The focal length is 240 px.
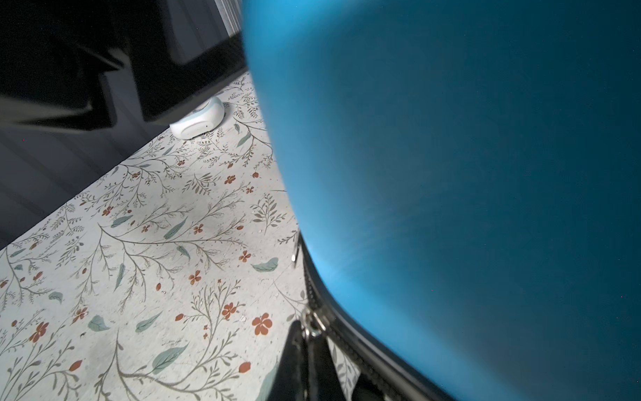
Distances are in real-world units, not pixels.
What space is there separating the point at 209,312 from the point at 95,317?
0.135m

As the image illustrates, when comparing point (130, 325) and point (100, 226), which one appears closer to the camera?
point (130, 325)

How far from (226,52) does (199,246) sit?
234 mm

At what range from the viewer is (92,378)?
0.193 m

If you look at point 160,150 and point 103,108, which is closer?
point 103,108

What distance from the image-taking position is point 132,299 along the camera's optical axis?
23.4cm

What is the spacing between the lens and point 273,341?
0.182m

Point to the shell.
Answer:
(455, 172)

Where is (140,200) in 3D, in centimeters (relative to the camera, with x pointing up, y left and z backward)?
(0.0, 27.5, -34.3)

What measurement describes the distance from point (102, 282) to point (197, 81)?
30.5 cm

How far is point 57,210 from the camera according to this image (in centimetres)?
38.0

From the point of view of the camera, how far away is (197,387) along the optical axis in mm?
173

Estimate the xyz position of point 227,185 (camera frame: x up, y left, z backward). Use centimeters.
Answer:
(2.0, 13.1, -31.8)

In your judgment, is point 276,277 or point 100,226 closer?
point 276,277

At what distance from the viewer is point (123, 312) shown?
0.227 m

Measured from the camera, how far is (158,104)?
76 mm

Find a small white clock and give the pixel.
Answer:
(199, 121)

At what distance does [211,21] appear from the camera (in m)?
0.557

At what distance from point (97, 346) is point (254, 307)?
0.519 ft
